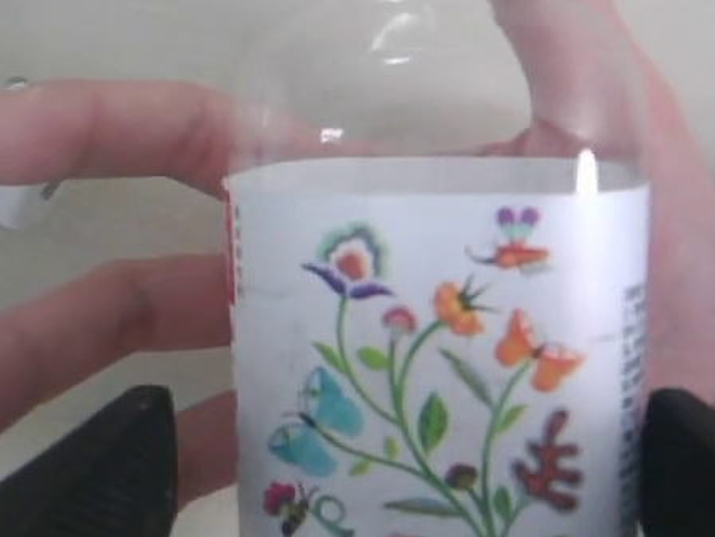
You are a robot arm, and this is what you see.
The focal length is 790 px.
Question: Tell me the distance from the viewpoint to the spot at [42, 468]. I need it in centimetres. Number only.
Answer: 9

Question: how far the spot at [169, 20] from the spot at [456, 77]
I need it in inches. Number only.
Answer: 5

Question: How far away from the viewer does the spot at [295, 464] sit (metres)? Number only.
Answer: 0.10

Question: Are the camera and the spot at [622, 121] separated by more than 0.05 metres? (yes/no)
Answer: yes

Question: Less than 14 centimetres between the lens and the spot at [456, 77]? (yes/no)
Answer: yes

